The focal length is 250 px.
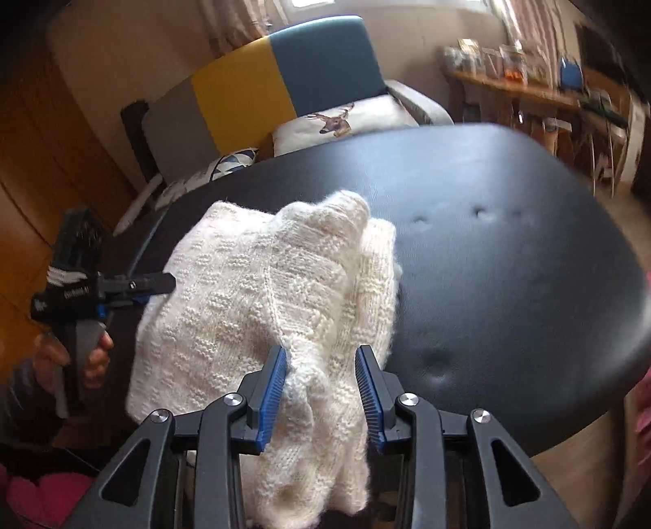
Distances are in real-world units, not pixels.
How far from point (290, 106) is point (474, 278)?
101.7 cm

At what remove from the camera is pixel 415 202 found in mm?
351

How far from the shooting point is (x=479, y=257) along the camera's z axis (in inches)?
10.37

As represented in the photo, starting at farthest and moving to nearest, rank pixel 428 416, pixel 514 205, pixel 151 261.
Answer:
pixel 151 261, pixel 514 205, pixel 428 416

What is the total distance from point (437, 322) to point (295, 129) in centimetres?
91.8

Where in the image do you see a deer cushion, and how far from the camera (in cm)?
(350,118), 76.8 cm

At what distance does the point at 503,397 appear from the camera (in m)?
0.17

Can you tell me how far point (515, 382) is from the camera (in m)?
0.17

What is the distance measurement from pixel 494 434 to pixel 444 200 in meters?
0.36

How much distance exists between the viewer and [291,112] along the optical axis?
886mm

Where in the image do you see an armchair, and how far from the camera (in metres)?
[285,73], 0.763 metres

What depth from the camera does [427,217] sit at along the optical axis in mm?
327

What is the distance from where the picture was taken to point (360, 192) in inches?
15.89

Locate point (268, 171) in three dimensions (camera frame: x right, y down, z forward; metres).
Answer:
(-0.128, -0.278, 0.569)

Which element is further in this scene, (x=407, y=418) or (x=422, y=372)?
(x=422, y=372)

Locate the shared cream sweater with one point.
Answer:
[265,293]

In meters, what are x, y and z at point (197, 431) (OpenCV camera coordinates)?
(-0.041, 0.049, 0.066)

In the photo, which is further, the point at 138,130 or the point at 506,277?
the point at 138,130

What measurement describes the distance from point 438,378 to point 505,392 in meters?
0.07

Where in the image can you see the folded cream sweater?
(285, 293)

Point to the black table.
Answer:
[509, 285]

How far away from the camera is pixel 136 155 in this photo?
121.3 centimetres
